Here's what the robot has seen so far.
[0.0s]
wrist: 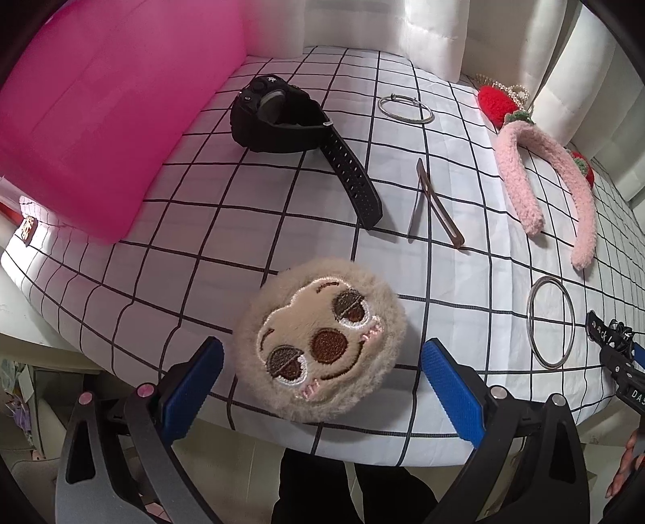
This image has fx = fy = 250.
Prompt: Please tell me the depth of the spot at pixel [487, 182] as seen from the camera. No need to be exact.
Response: approx. 16 cm

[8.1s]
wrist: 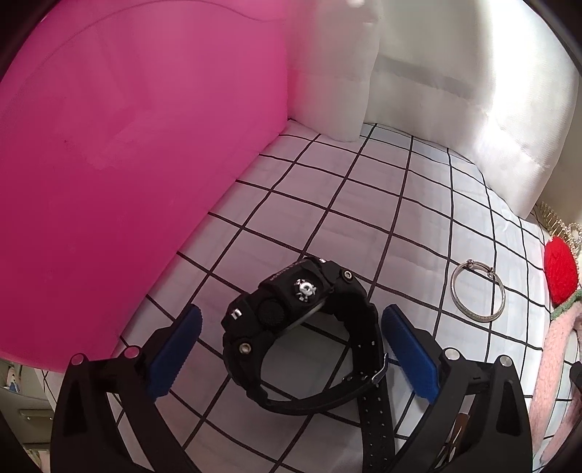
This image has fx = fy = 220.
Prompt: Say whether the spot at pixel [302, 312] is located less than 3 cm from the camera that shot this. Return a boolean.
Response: false

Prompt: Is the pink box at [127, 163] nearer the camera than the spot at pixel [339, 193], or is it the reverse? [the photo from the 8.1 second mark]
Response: the pink box at [127, 163]

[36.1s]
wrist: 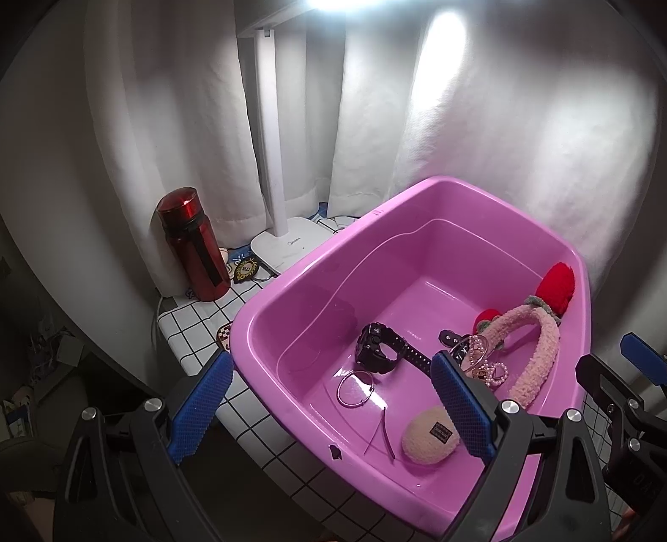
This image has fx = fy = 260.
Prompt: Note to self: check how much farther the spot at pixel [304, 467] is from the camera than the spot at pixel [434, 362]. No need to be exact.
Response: approx. 13 cm

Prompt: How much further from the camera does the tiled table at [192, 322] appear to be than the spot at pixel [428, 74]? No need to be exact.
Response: approx. 15 cm

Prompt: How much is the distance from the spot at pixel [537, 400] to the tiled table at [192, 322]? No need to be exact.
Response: approx. 46 cm

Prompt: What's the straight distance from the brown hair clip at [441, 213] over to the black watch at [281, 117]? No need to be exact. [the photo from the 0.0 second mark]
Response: approx. 14 cm

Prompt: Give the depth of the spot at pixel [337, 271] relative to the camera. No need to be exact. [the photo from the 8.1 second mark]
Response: approx. 9 cm

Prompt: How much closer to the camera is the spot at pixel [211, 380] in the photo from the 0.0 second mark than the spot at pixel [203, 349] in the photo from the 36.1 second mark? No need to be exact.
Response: 24 cm

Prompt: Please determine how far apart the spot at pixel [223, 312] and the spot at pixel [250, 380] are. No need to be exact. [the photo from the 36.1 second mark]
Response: approx. 28 cm

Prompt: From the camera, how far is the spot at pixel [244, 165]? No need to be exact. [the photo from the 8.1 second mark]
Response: approx. 18 cm

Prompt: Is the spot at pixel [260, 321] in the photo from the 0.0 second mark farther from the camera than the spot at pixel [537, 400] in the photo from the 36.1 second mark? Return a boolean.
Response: false

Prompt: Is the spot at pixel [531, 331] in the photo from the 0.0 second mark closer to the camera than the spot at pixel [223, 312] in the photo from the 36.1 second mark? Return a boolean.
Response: true

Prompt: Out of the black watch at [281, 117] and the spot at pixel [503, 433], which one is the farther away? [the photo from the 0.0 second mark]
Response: the black watch at [281, 117]

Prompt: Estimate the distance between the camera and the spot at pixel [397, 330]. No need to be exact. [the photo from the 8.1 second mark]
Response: approx. 9 cm

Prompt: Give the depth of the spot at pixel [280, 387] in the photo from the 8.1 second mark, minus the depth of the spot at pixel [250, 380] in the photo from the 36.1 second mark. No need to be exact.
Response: -4 cm

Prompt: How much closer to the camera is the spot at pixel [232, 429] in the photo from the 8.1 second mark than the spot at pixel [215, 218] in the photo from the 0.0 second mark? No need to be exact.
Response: 7 cm

